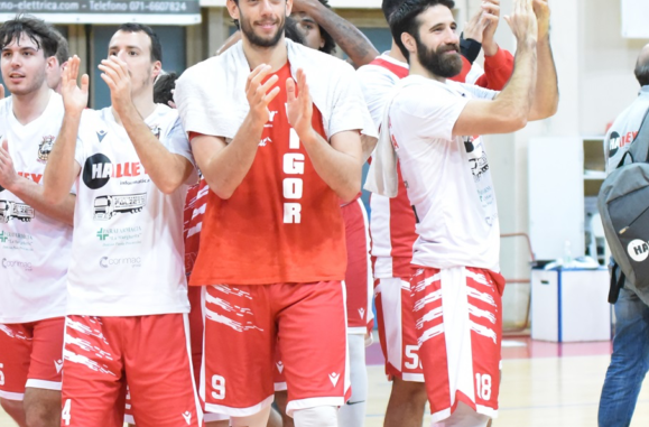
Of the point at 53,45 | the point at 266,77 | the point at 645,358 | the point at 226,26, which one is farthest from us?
the point at 226,26

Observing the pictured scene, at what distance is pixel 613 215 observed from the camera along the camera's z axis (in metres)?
6.61

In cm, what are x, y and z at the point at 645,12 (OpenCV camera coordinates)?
(329, -207, 1493)

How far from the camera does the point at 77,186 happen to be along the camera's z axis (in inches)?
183

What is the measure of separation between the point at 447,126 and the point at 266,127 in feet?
1.98

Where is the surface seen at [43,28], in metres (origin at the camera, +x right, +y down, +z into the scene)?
(-0.99, -0.65, 4.99)

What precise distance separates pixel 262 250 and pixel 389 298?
1.29 metres

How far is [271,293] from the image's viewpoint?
4.35 m

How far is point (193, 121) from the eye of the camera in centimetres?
435

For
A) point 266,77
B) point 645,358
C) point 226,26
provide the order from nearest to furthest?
point 266,77, point 645,358, point 226,26

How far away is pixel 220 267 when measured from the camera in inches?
171

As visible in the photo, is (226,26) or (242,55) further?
(226,26)

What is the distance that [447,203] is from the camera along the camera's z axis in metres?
4.66

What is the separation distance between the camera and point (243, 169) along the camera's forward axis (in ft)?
13.8

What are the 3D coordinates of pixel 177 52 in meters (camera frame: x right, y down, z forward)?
(-1.47, -1.61, 14.19)

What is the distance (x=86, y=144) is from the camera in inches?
182

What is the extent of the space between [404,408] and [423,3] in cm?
146

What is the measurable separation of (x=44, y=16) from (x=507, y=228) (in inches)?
200

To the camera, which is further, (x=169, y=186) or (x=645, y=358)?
(x=645, y=358)

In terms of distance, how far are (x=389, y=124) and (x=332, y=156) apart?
631mm

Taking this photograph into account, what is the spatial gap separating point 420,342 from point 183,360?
0.76 meters

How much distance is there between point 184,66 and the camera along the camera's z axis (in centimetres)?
1402

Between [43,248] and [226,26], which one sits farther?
[226,26]
